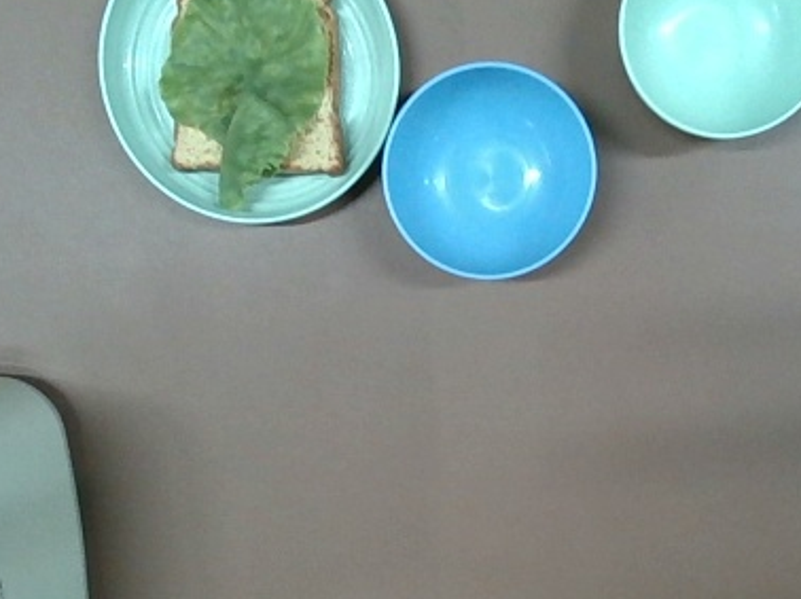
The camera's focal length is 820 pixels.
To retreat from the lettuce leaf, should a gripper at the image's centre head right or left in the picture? right
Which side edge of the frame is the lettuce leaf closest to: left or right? left
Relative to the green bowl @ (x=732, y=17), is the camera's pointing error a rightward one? no
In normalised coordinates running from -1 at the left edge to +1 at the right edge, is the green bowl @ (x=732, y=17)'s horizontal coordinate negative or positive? positive
